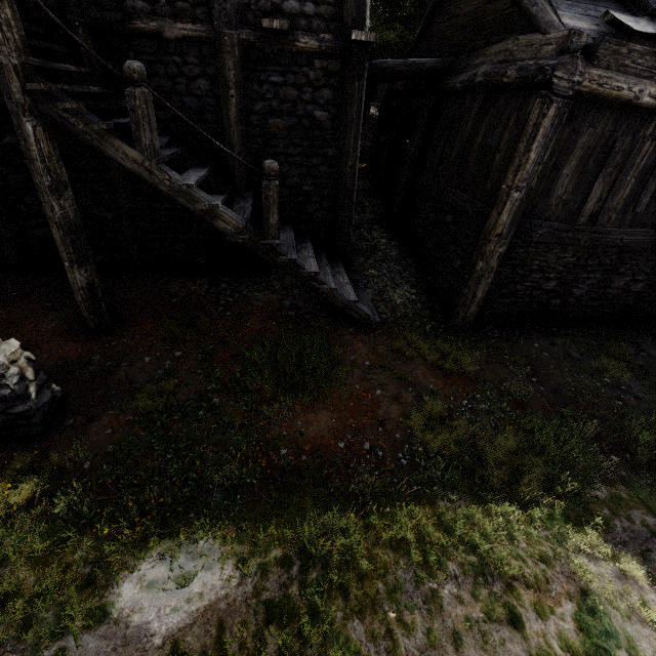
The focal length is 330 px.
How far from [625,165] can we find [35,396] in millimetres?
10871

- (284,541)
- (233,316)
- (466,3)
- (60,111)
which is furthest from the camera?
(466,3)

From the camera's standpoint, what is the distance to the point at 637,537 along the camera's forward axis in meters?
4.19

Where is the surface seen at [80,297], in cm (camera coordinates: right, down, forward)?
(-458, -56, 607)

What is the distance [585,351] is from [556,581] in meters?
5.70

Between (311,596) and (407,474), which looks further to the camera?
(407,474)

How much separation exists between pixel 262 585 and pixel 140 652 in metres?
1.12

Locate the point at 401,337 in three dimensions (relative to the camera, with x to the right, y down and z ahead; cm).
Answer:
(156, 21, 700)

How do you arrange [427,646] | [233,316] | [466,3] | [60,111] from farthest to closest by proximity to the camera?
1. [466,3]
2. [233,316]
3. [60,111]
4. [427,646]

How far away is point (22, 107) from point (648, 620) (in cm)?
986

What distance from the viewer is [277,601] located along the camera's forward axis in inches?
131

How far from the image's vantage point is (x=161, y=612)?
315 cm

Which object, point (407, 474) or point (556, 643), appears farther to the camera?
point (407, 474)

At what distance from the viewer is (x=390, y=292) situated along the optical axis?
8.60m

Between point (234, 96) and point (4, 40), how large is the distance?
11.0ft

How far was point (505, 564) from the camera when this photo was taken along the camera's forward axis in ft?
12.3

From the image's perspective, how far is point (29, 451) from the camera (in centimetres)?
427

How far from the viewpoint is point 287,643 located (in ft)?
10.1

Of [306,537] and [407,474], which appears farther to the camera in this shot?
[407,474]

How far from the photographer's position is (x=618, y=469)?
5.05m

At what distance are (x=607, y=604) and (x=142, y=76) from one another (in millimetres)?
8778

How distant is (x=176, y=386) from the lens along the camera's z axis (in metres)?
5.70

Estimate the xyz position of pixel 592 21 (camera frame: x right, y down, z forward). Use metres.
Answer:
(4.67, -5.41, 5.78)
